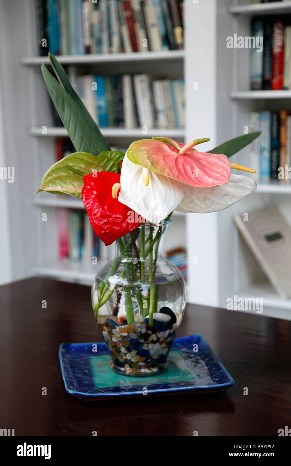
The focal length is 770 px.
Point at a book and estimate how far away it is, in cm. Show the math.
Pixel: (256, 57)
Edge pixels: (256, 89), (257, 19)
Span in pixels = sqrt((257 - 256)**2 + (89 - 19)**2) = 70 px
True span ~ 19.8 cm
Depth = focal length * true span / span in pixels = 770 * 19.8 / 70 = 217.8 cm
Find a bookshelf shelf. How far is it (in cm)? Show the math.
Pixel: (111, 58)
Edge pixels: (21, 61), (184, 56)
Span in pixels = sqrt((184 - 21)**2 + (61 - 56)**2) = 163 px
True span ~ 49.1 cm
Depth = focal length * true span / span in pixels = 770 * 49.1 / 163 = 231.9 cm
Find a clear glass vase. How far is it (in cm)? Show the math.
Pixel: (139, 302)
Edge pixels: (136, 375), (142, 224)
Span in pixels = sqrt((142 - 136)**2 + (375 - 224)**2) = 151 px
True span ~ 23.4 cm
Depth = focal length * true span / span in pixels = 770 * 23.4 / 151 = 119.3 cm
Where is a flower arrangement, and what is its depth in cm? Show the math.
Pixel: (137, 217)
Edge pixels: (51, 56), (154, 371)
Span in pixels = sqrt((154 - 51)**2 + (371 - 56)**2) = 331 px
True span ~ 50.0 cm
Depth = focal length * true span / span in pixels = 770 * 50.0 / 331 = 116.3 cm
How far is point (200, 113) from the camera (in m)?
2.106
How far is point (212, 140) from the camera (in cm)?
209.3
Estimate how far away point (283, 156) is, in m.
2.196
